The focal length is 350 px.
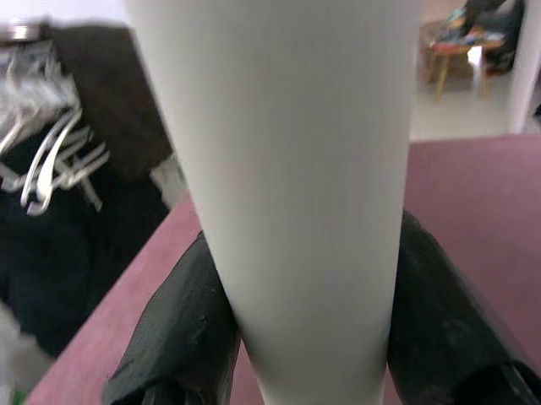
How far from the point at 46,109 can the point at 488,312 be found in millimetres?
603

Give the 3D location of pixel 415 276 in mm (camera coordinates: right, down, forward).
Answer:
(26, 13, 62)

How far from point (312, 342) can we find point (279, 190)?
30 millimetres

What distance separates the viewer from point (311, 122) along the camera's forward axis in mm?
54

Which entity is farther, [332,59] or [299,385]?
[299,385]

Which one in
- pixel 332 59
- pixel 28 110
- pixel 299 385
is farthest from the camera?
pixel 28 110

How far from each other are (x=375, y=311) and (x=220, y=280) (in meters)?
0.03

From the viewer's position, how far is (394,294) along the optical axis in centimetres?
6.4

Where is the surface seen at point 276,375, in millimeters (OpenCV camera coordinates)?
(1, 36, 72)

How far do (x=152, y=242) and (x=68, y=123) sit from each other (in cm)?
22.8

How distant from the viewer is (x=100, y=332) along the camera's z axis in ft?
1.23

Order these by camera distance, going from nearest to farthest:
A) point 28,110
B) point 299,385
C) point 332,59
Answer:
point 332,59, point 299,385, point 28,110

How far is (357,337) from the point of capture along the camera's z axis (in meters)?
0.06

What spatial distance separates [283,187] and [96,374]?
368 millimetres

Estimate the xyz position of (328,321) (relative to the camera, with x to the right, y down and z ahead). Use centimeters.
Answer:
(1.0, 2.1, 6.0)

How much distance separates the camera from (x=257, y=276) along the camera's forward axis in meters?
0.06

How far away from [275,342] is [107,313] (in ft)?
1.30

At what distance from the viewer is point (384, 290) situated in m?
0.06

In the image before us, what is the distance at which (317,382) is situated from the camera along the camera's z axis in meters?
0.07

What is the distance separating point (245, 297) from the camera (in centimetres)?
6.1

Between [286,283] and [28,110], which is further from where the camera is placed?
[28,110]

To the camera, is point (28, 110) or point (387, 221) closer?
point (387, 221)

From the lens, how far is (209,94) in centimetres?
5.4
